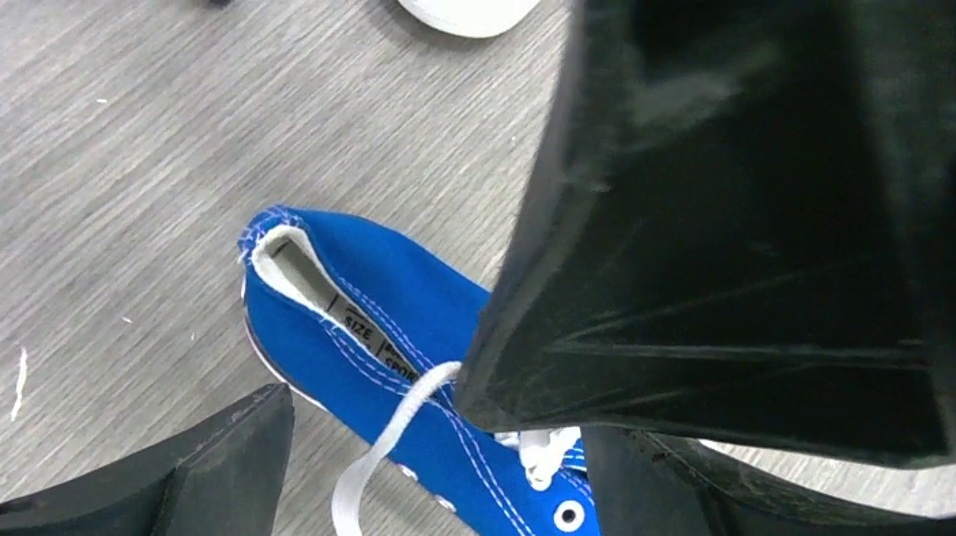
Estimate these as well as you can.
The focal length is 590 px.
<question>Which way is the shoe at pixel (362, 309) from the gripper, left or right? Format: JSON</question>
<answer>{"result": "left"}</answer>
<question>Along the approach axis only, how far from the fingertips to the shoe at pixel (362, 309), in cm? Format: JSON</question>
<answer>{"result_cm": 4.5}</answer>
